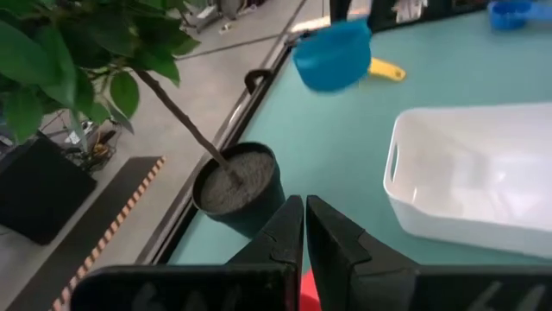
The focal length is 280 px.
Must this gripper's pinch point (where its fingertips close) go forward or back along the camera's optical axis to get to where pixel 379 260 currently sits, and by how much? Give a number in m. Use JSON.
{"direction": "back", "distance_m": 0.050}

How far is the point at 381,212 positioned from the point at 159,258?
328 millimetres

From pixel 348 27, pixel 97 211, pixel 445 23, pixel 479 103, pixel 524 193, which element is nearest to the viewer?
pixel 348 27

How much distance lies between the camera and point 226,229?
1.406ft

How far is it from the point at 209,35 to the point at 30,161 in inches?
119.97

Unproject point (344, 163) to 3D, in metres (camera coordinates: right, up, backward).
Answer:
(0.102, -0.008, -0.430)

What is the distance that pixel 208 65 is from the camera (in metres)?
3.547

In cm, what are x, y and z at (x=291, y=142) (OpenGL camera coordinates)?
(2.3, 2.8, -51.0)

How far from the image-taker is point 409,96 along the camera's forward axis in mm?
483

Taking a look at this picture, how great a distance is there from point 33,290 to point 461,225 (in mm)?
2596

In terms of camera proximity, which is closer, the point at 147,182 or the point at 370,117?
the point at 370,117

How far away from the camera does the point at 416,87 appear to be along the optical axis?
0.491 m

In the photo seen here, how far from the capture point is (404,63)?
0.550m

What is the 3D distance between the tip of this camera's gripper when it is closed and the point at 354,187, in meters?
0.301

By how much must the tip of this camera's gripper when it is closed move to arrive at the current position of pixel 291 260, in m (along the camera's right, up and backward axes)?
(-0.007, -0.003, 0.050)

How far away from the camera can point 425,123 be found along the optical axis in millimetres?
348

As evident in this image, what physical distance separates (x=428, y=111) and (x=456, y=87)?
16.8cm

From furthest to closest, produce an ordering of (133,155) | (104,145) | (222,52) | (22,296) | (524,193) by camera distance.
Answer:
(222,52)
(104,145)
(133,155)
(22,296)
(524,193)

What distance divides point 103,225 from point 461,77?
2422 mm

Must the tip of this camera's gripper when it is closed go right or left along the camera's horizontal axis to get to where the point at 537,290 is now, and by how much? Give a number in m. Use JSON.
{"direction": "right", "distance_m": 0.023}

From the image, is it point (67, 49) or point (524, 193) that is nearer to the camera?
point (67, 49)

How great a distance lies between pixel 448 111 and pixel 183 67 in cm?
398.5

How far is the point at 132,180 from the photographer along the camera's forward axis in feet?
7.931

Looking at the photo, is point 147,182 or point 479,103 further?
point 147,182

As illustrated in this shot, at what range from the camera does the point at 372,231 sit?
1.123ft

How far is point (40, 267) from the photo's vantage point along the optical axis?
2.034m

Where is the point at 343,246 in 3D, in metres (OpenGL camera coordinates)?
(0.015, -0.021, -0.065)
